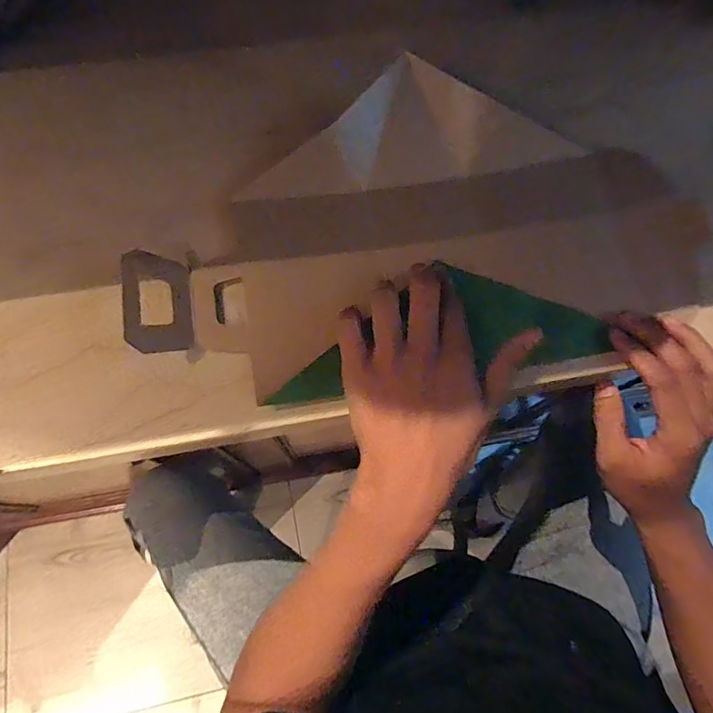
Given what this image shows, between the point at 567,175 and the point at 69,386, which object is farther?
the point at 567,175

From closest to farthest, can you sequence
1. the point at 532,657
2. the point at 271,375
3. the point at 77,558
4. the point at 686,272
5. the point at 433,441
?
the point at 433,441
the point at 271,375
the point at 686,272
the point at 532,657
the point at 77,558

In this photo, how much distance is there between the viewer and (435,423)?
11.56 inches

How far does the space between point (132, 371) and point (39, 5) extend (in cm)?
35.0

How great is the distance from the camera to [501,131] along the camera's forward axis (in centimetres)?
37.7

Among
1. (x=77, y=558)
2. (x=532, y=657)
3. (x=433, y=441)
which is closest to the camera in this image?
(x=433, y=441)

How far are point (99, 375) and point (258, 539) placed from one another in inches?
13.56

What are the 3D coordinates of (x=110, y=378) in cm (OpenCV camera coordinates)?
(-17.1, 1.5, 33.3)

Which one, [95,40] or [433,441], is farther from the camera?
[95,40]

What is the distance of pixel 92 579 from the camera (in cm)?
97.4

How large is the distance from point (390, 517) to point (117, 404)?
19.9 cm

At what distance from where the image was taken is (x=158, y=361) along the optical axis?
1.085ft

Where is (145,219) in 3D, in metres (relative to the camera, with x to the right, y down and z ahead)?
(-0.161, -0.105, 0.366)

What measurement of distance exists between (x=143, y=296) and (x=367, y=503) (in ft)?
0.651

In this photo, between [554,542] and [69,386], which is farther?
[554,542]

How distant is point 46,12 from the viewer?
0.423m

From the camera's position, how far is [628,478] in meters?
0.352

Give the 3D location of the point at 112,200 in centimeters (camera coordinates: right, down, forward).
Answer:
(-19.1, -12.2, 37.5)

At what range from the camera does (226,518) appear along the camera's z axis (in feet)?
1.937

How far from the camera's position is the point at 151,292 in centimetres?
32.2

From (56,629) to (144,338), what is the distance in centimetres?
98.2

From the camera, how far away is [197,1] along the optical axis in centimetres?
48.3

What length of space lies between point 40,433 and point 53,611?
89.8 centimetres
